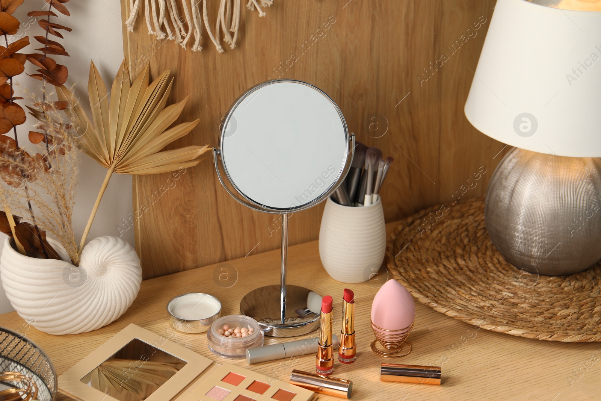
100 mm of clearance, enough for the pink makeup sponge? Yes or no? -> yes
how far the gold lipstick tube at x=325, y=346 from the gold wire sponge holder at x=391, y=341 -> roughly 76 mm
What's the real length of the gold lipstick cap at x=410, y=373, longest dimension? -> roughly 63 mm
I'd like the distance from the camera to the gold lipstick tube at x=325, y=346. -> roughly 891 mm
